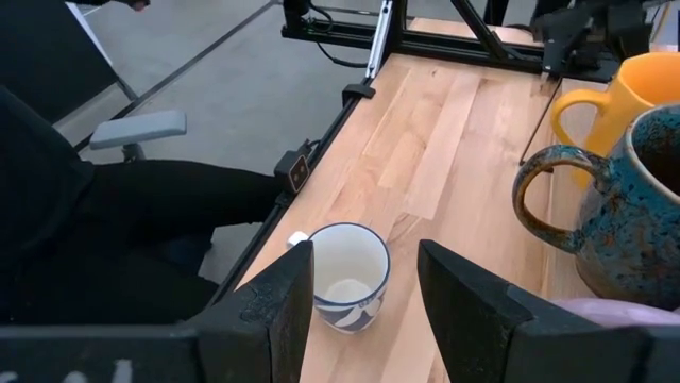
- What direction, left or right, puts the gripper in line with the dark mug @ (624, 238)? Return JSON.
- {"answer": "right"}
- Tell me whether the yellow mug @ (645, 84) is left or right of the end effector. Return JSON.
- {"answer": "right"}
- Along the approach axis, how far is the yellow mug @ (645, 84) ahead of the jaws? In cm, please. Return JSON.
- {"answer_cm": 17.5}
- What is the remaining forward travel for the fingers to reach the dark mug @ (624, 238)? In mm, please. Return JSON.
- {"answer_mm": 69}
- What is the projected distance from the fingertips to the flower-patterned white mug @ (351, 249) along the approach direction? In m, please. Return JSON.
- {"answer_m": 0.195}
